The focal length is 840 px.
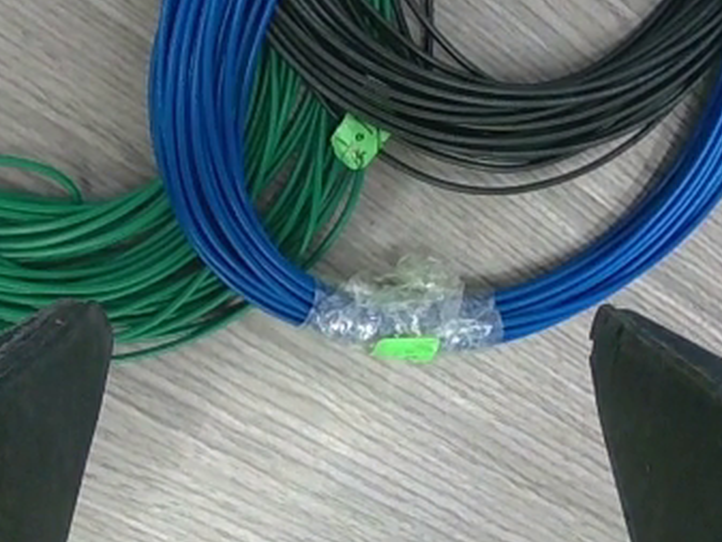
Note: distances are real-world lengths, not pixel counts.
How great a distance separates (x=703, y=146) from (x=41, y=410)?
15.8 cm

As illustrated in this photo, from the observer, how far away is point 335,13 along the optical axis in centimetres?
16.5

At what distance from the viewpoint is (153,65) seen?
159 millimetres

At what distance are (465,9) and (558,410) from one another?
0.107m

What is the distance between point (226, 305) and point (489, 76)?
80mm

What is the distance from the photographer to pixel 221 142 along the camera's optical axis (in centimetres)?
16.2

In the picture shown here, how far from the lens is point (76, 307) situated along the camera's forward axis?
0.142 metres

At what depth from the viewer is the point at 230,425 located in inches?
7.98

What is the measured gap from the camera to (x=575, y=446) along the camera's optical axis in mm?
230

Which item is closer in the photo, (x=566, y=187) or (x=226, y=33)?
(x=226, y=33)

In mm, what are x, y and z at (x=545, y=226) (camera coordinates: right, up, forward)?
(45, 11, 207)

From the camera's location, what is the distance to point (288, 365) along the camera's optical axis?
0.202 m

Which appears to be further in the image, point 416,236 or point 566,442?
point 566,442

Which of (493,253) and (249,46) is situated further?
(493,253)

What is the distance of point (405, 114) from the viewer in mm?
176

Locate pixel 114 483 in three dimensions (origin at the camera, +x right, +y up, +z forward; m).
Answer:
(-0.058, -0.050, 0.200)

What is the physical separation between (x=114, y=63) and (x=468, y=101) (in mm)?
74

